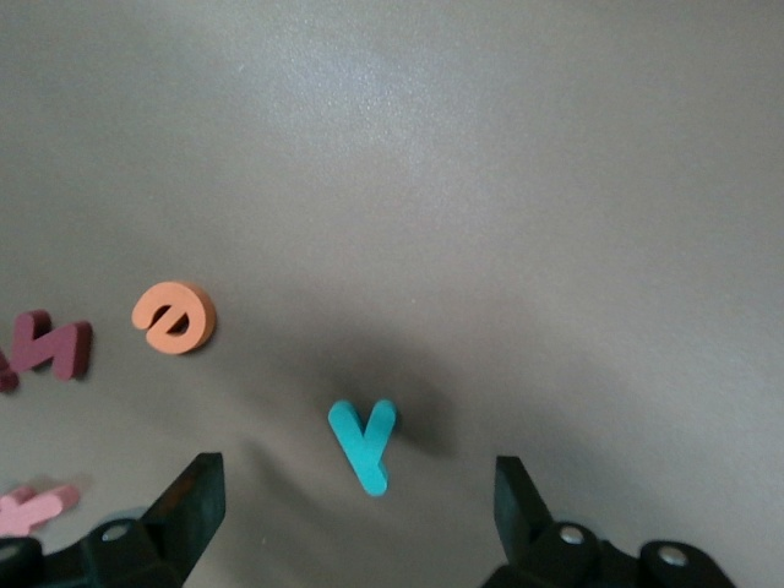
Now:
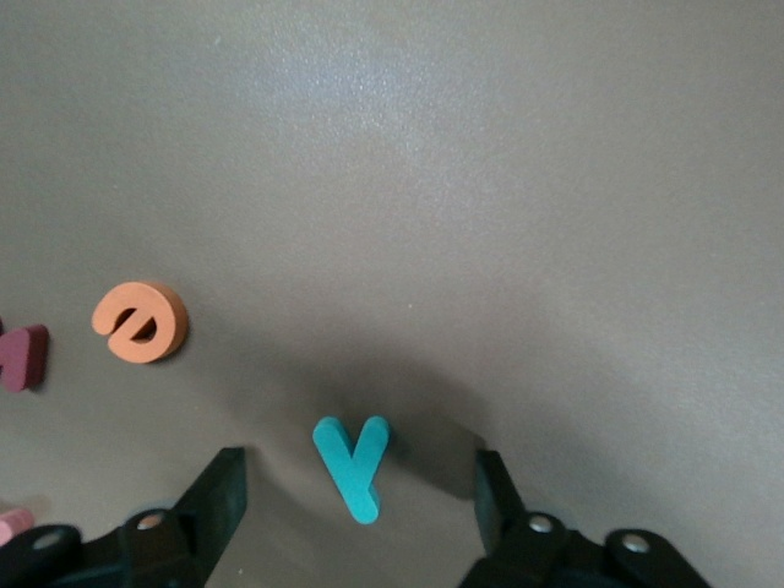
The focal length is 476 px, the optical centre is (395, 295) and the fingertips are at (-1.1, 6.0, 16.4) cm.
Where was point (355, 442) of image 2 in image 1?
[366, 423]
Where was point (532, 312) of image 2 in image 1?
[523, 306]
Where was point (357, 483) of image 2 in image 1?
[367, 459]
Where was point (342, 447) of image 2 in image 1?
[354, 427]
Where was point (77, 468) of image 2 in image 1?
[117, 449]
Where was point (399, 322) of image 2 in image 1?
[404, 316]
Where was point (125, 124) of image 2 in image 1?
[159, 141]
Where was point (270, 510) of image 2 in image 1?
[289, 483]
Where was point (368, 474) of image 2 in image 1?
[377, 452]
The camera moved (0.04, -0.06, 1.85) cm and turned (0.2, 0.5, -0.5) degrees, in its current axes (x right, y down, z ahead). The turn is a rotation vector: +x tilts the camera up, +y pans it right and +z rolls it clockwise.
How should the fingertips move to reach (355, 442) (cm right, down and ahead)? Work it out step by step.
Same point in image 1: (366, 423)
Lens distortion: small
With the camera's turn undone = (366, 423) rotated by (-0.2, -0.5, 0.5) degrees = (361, 425)
Parallax in y = 425 - 442 = -17 px
Pixels from centre = 425 - 295 = 130 px
Depth = (focal length · move down - pixels from centre · move ahead) / parallax = (476 · (-0.06) - 130 · 1.85) / (-17) = (-28.56 - 240.5) / (-17) = -269.06 / (-17) = 15.8 cm
Right of the camera = (x - centre x) · depth / focal length = (355 - 395) · 15.8 / 476 = -1.3 cm
Down from the camera = (y - centre y) · depth / focal length = (442 - 295) · 15.8 / 476 = 4.9 cm
Offset = (right, down, depth) - fingertips = (-1.3, 4.9, 15.8) - (-1.1, 6.0, 16.4) = (-0.2, -1.1, -0.6) cm
Between the fingers? maybe
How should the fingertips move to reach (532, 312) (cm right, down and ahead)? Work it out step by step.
Same point in image 1: (523, 306)
Lens distortion: small
With the camera's turn undone = (523, 306) rotated by (-0.2, -0.5, 0.5) degrees = (518, 309)
Parallax in x = 518 - 532 = -14 px
Pixels from centre = 518 - 395 = 123 px
Depth = (focal length · move right - pixels from centre · move ahead) / parallax = (476 · 0.04 - 123 · 1.85) / (-14) = (19.04 - 227.55) / (-14) = -208.51 / (-14) = 14.9 cm
Right of the camera = (x - centre x) · depth / focal length = (532 - 395) · 14.9 / 476 = 4.3 cm
Down from the camera = (y - centre y) · depth / focal length = (312 - 295) · 14.9 / 476 = 0.5 cm
Offset = (right, down, depth) - fingertips = (4.3, 0.5, 14.9) - (-1.1, 6.0, 16.4) = (5.4, -5.5, -1.5) cm
Between the fingers? no
